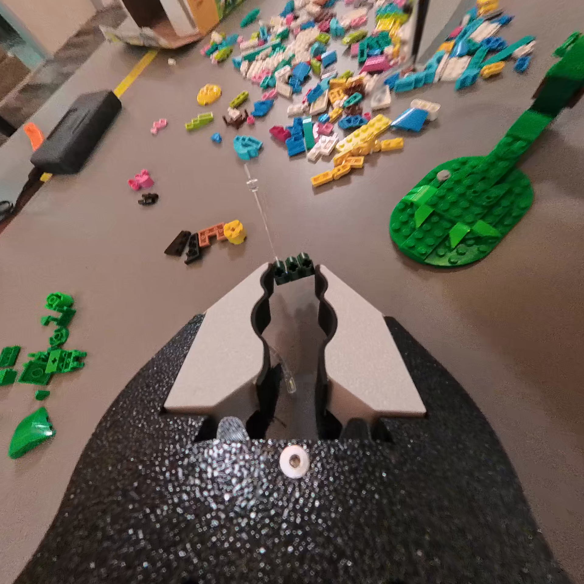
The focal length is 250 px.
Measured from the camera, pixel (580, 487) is 4.1 in away.
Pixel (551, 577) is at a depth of 1.6 in.
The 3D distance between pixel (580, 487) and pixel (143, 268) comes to 11.5 in.
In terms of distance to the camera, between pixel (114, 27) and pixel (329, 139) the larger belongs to pixel (114, 27).
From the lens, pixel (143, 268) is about 8.3 in away.
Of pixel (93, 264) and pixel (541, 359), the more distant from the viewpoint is pixel (93, 264).
